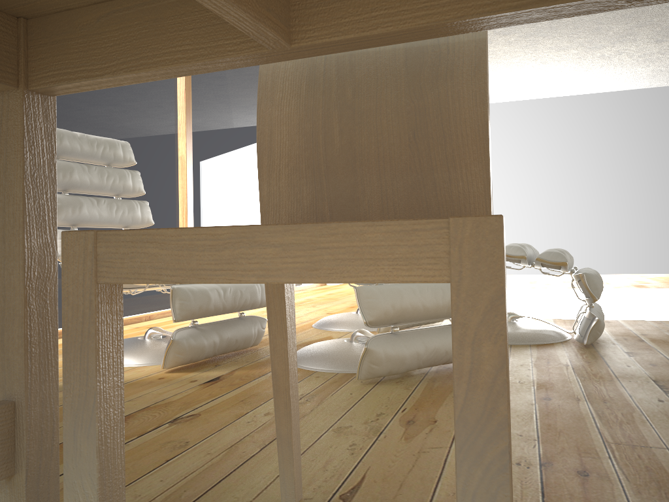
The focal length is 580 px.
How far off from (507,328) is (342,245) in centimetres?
14

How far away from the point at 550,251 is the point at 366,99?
1771 mm

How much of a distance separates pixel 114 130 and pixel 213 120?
3.87 feet

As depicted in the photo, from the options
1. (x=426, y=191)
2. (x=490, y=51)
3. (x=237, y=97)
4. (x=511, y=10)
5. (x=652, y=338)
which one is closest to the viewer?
(x=511, y=10)

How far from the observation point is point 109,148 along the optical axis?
8.82ft

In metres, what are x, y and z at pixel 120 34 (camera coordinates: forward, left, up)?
(0.69, 0.25, 0.24)

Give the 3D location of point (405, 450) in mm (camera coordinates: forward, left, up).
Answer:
(1190, -146, -445)

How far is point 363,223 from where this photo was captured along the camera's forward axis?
46 cm

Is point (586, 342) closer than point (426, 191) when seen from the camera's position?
No

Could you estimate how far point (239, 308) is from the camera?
227 cm

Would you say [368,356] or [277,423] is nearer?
[277,423]

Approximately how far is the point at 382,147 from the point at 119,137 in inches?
115

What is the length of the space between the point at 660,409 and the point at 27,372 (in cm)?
142

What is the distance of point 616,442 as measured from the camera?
1.21 metres

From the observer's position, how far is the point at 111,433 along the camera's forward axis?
551mm

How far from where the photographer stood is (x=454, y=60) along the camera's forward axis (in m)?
0.83

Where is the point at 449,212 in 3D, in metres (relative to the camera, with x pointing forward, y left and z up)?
(0.83, -0.16, 0.03)

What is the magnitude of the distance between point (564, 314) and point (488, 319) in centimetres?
330

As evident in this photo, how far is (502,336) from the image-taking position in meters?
0.43

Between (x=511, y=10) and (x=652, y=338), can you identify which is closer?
(x=511, y=10)

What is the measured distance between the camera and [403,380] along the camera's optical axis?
1.82 m

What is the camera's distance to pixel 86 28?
2.32 feet

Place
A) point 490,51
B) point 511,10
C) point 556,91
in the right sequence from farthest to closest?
1. point 556,91
2. point 490,51
3. point 511,10
